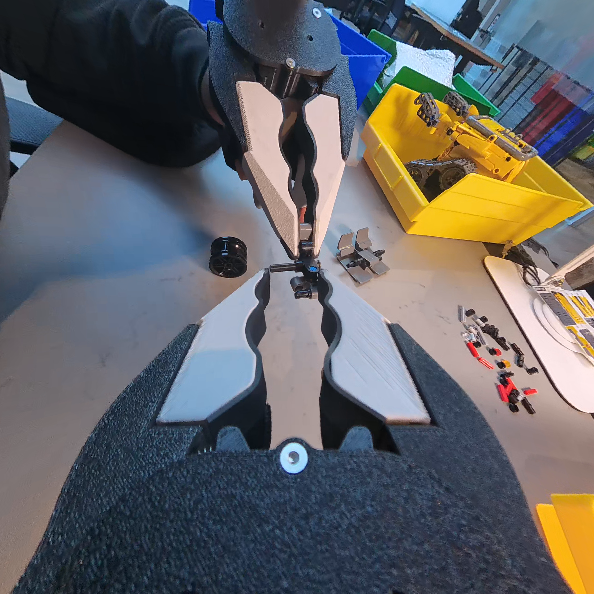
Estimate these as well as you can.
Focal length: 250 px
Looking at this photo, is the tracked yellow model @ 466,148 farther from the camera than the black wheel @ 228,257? Yes.
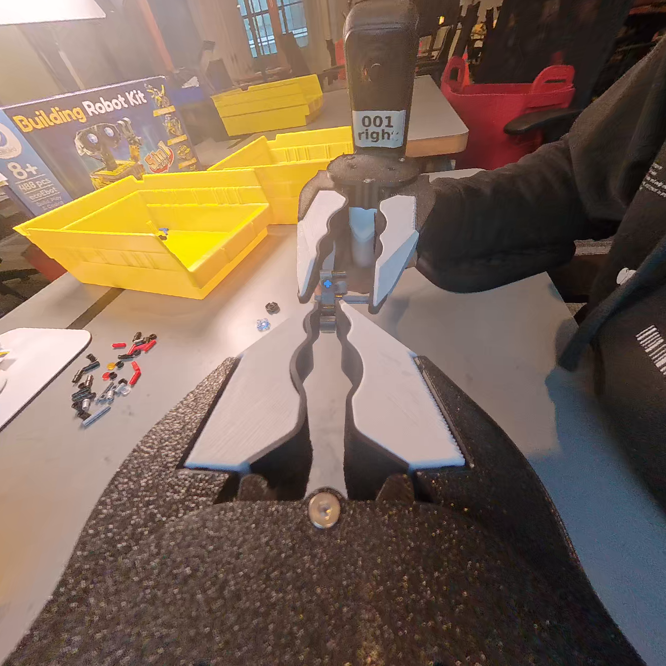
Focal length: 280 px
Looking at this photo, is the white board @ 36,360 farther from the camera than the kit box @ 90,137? No.
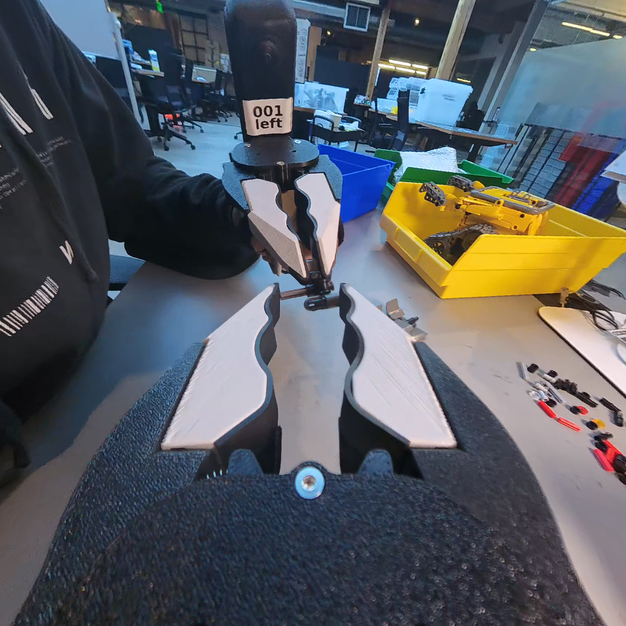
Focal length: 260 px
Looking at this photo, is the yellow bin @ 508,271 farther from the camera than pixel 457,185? No.
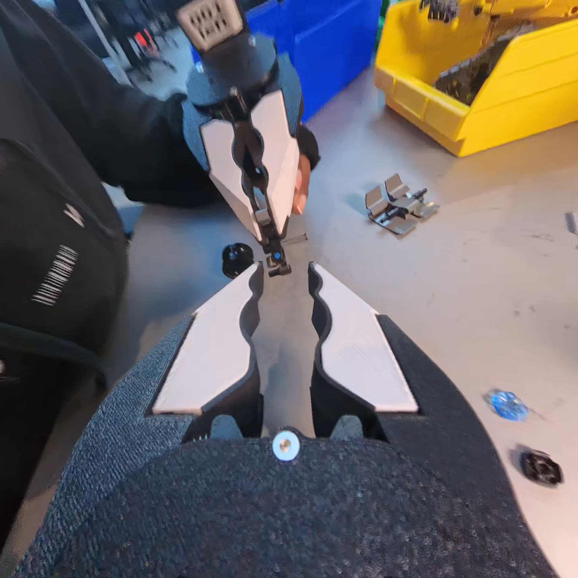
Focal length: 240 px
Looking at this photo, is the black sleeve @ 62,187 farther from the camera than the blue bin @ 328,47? No.
